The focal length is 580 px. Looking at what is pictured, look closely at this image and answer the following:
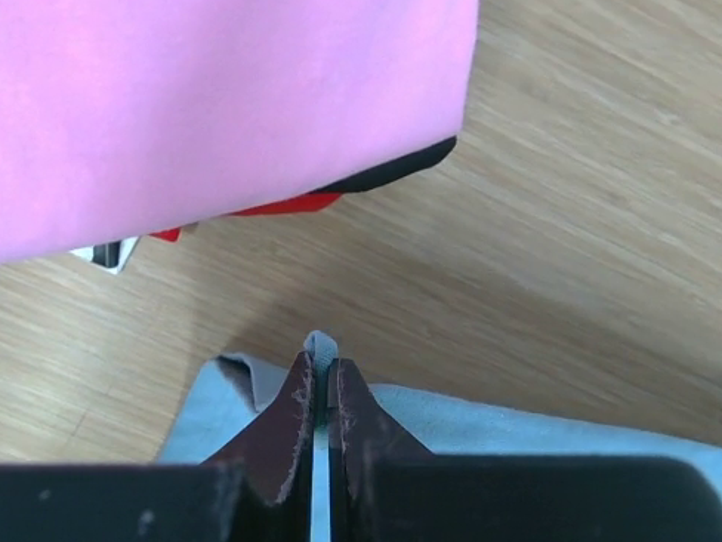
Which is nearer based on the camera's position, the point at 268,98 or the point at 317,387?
the point at 317,387

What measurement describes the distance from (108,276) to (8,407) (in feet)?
0.301

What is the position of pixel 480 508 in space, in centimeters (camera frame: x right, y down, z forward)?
(0.7, 1.3, 3.2)

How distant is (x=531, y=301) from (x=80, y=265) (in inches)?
9.11

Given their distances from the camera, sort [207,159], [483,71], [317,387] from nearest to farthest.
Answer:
[317,387] → [207,159] → [483,71]

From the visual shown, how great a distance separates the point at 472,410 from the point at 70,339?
21.4cm

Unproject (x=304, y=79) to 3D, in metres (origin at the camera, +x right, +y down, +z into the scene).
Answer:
(-0.016, -0.052, 0.160)

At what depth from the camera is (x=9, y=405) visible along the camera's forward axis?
0.967 ft

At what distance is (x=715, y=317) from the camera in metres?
0.316

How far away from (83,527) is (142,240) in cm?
27.4

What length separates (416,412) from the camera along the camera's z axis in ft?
1.003

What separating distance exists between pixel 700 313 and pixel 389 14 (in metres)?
0.248

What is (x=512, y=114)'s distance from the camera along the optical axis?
0.290m

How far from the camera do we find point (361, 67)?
0.546 feet

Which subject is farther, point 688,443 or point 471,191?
point 688,443

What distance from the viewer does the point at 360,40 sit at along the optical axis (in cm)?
16.3

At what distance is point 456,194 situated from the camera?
0.294 m

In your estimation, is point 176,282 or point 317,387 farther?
point 176,282

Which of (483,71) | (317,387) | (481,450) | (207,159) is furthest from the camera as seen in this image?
(481,450)

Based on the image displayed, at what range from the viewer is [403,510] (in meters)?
0.035

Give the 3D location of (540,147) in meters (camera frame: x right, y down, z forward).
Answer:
(0.089, -0.061, 0.293)

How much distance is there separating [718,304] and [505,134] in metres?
0.149

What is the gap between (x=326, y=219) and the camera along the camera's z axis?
29.1 centimetres
